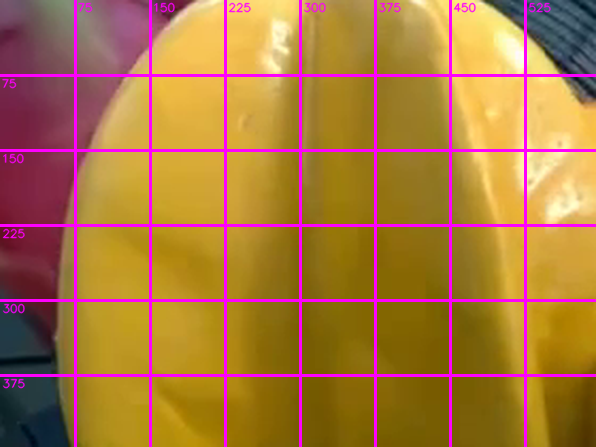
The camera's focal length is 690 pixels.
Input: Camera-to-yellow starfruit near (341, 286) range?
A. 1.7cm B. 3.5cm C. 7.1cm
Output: C
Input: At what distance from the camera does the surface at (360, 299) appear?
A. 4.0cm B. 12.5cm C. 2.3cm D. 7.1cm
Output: D
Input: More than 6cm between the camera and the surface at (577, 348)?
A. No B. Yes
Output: B
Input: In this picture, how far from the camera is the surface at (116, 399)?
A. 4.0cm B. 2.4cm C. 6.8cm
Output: C
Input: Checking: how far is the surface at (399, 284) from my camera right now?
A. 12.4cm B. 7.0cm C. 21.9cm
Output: B
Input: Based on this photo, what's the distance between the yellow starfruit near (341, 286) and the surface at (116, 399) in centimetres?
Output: 2.5cm
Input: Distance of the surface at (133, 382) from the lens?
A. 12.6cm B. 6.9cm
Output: B
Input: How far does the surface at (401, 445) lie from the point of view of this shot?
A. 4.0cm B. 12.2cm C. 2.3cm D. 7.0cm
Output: D
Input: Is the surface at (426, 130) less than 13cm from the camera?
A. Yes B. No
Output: A
